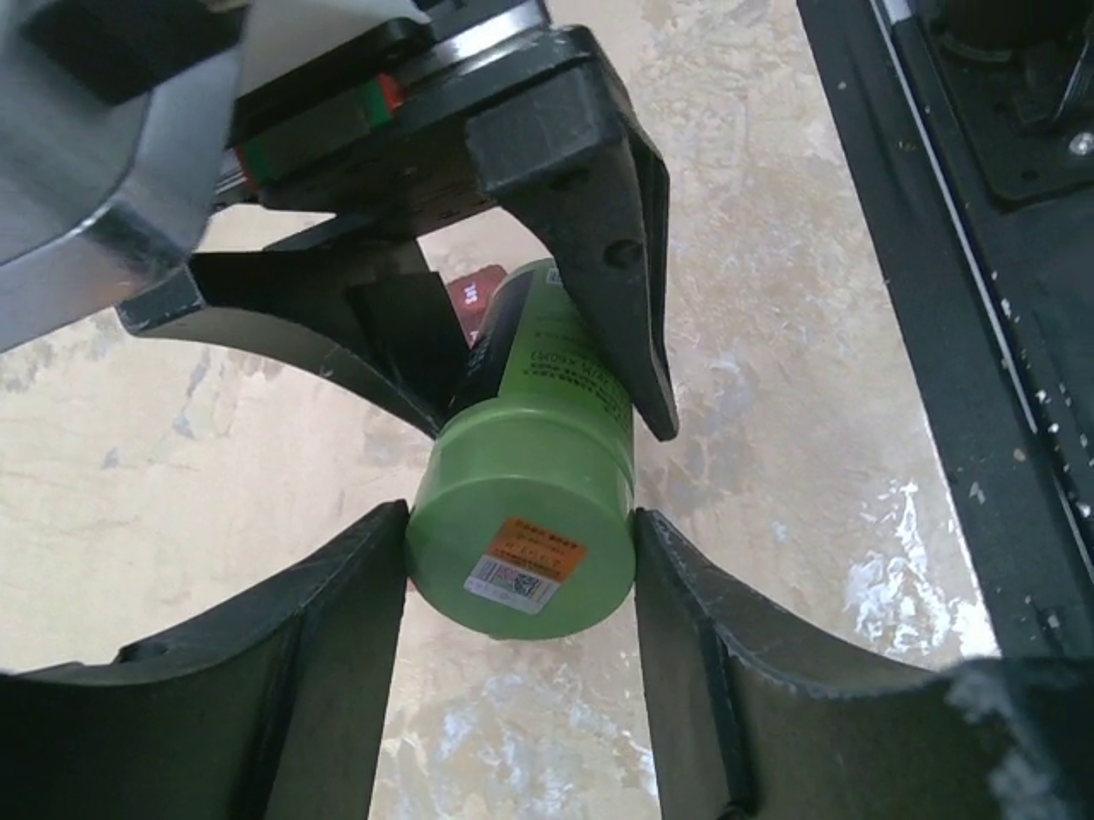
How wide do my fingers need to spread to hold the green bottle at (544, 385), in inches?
1.8 in
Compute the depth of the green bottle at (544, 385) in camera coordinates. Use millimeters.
151 mm
